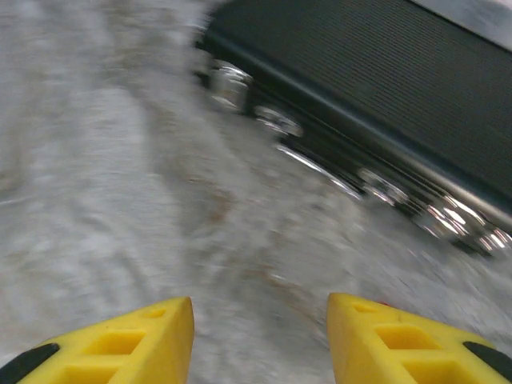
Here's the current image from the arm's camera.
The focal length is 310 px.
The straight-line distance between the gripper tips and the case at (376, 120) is 17.3 cm.
